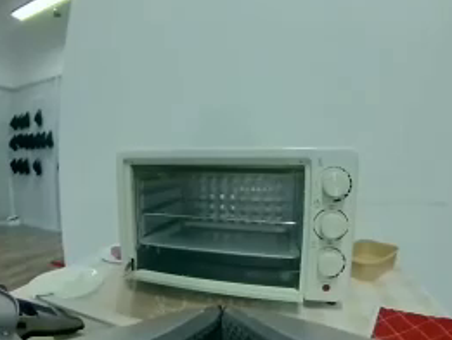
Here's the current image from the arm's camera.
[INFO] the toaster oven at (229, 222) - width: 9.6 inches
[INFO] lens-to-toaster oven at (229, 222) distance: 25.9 inches
